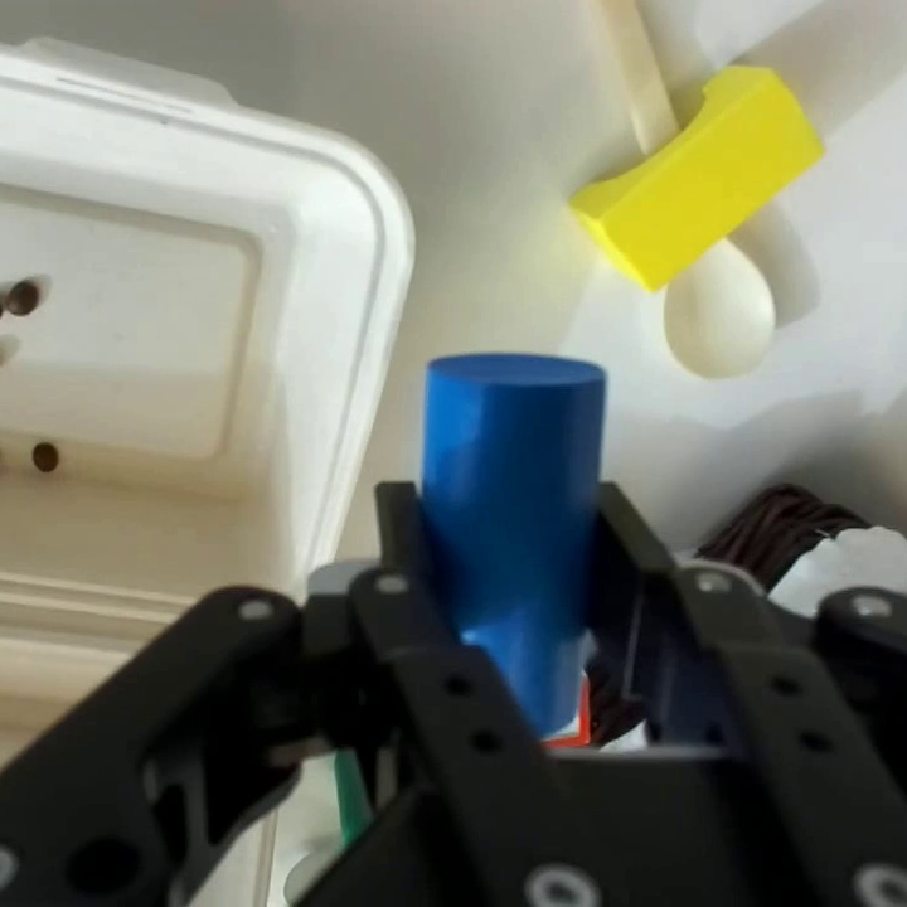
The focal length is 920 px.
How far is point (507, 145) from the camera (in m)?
0.279
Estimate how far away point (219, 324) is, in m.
0.294
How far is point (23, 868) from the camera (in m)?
0.079
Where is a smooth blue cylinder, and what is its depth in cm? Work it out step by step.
Pixel: (512, 405)
Opposite edges: (428, 537), (590, 548)
Size in the image = sqrt((590 - 428)^2 + (548 - 537)^2) = 162 px
Real size ≈ 2.6 cm
Distance = focal length * real size / size in the image = 920 * 2.6 / 162 = 14.8 cm
